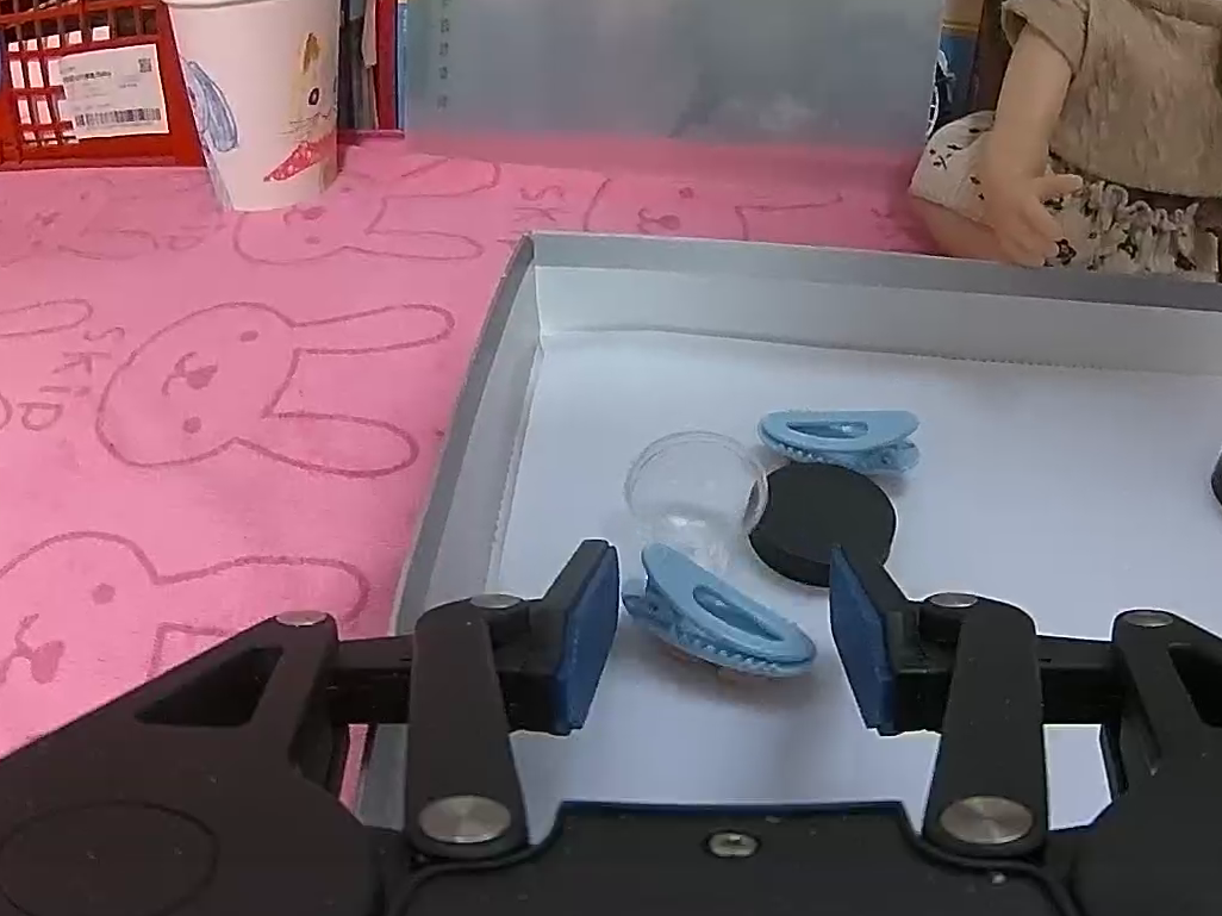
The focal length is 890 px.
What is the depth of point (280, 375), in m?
0.230
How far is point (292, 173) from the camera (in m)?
0.313
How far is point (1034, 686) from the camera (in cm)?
8.1
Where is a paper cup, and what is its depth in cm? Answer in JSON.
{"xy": [255, 33], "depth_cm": 27.1}
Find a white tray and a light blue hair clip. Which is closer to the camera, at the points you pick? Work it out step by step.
White tray: at (1076, 405), depth: about 24.9 cm
Light blue hair clip: at (698, 615), depth: about 16.3 cm
Compare the depths: 16.3 < 24.9
Closer: light blue hair clip
